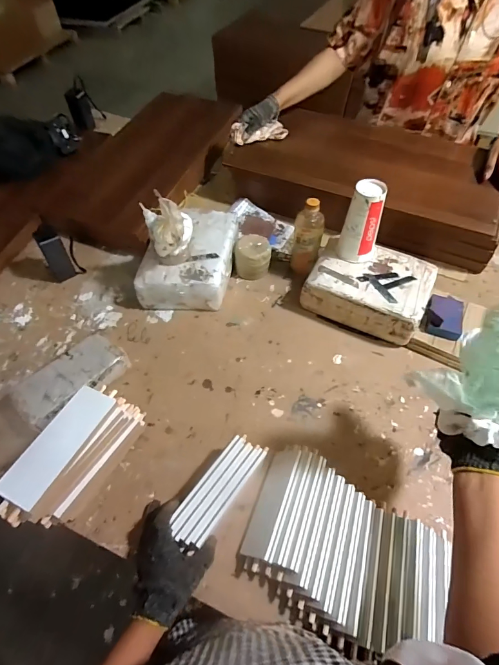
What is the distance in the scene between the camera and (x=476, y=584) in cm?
39.7

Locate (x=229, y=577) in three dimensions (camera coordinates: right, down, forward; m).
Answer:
(-0.032, 0.381, 0.564)

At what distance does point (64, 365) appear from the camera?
703 mm

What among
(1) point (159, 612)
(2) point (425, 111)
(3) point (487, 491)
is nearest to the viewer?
(3) point (487, 491)

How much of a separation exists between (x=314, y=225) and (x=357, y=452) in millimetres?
505

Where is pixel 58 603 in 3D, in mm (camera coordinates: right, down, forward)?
(-645, 918, 1230)

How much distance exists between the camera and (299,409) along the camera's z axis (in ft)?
2.404

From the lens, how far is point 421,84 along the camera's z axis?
3.140ft

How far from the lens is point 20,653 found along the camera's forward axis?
1.187 metres

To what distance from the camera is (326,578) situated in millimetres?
518

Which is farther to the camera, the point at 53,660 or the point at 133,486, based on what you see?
the point at 53,660

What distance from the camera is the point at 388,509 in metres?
0.596

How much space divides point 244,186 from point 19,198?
599 millimetres

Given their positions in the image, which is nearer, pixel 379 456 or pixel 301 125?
pixel 379 456

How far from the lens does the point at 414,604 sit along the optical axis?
1.653ft

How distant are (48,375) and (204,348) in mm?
310

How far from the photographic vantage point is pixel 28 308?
85.8 centimetres

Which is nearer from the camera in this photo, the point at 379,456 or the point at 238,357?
the point at 379,456

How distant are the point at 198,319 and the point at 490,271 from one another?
778mm

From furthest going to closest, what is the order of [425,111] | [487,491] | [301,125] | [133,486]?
[301,125] > [425,111] > [133,486] > [487,491]

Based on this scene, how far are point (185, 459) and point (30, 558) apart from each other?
1082 mm

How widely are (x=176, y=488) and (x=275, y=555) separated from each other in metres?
0.206

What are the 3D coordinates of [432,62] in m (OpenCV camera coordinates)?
(0.464, -0.682, 0.918)
